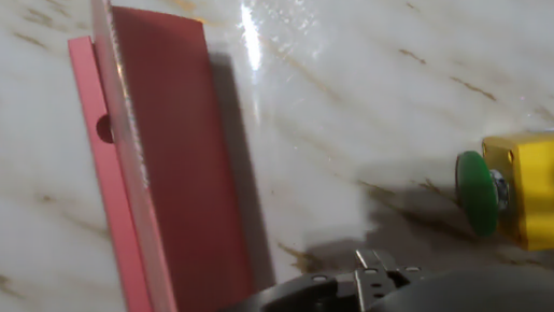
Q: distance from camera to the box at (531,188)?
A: The camera's distance to the box at (531,188) comes out to 30.4 cm.
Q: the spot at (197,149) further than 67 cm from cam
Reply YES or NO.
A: NO
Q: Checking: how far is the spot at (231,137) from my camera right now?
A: Relative to the camera, the spot at (231,137) sits at a depth of 38.3 cm.
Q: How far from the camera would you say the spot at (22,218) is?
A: The distance from the camera to the spot at (22,218) is 40.1 cm.
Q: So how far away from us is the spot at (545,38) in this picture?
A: The spot at (545,38) is at a depth of 35.9 cm.
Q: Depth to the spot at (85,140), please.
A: The spot at (85,140) sits 39.1 cm from the camera.
